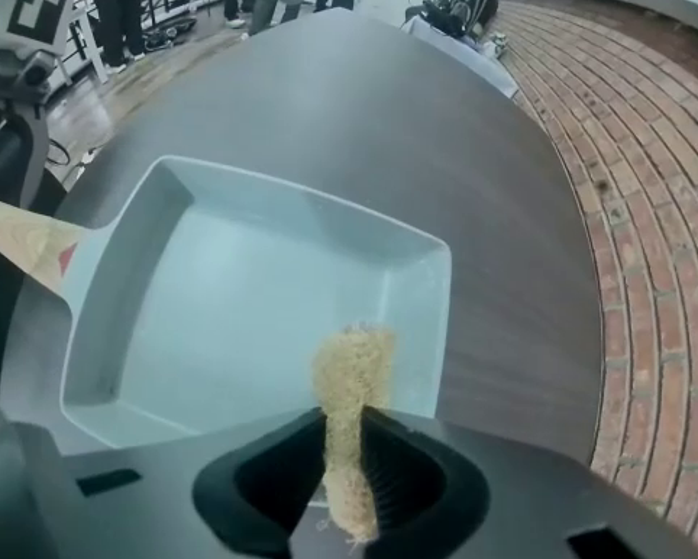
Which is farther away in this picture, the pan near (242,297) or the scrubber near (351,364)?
pan

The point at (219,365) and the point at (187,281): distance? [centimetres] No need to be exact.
6

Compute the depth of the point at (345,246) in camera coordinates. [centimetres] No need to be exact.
15

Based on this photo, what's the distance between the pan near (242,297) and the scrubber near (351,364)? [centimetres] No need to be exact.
8

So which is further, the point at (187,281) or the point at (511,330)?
point at (511,330)

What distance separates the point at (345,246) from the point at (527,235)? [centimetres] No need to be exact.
27

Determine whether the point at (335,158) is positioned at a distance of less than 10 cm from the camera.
No

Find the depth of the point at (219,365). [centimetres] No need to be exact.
11

